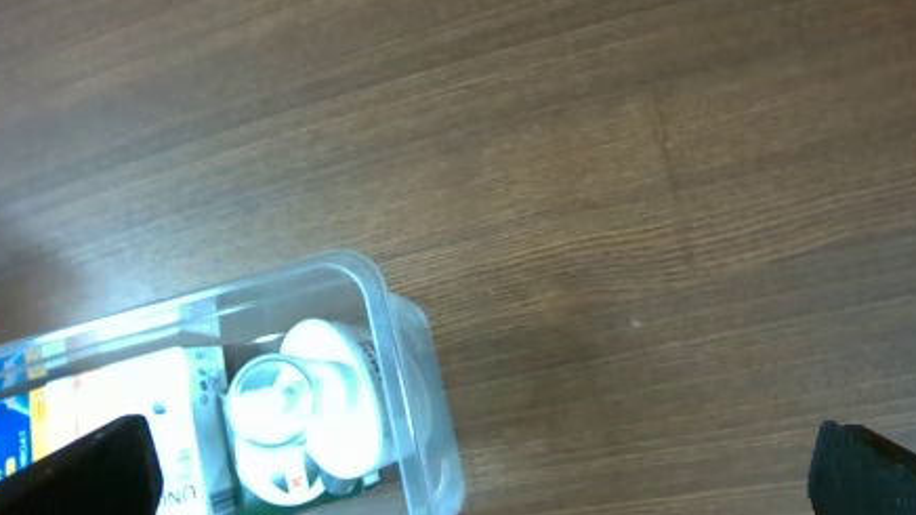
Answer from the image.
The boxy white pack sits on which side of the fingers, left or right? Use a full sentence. To bring the tool in line with the boxy white pack, nudge it left.
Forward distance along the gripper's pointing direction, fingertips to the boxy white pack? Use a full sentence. Along where the gripper points, the separation between its tips and the boxy white pack is 18.5 cm.
